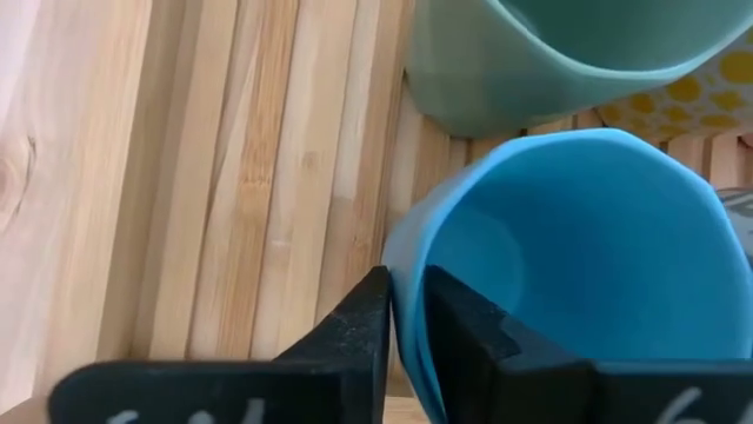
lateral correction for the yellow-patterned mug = right
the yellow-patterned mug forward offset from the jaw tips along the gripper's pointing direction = 6 centimetres
